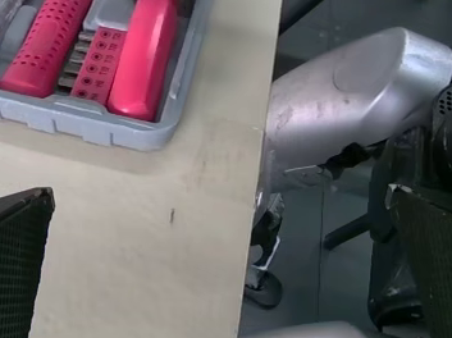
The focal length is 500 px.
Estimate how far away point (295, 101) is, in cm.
41.9
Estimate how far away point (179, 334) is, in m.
0.18
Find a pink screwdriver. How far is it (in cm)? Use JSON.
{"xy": [32, 74], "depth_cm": 21.9}
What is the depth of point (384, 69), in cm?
35.2
